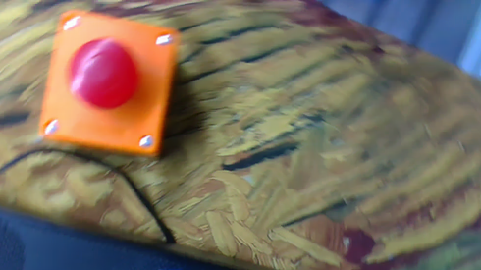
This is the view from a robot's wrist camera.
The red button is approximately 1.5 inches in width.
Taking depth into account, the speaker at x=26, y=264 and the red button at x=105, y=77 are 5.0 inches apart.
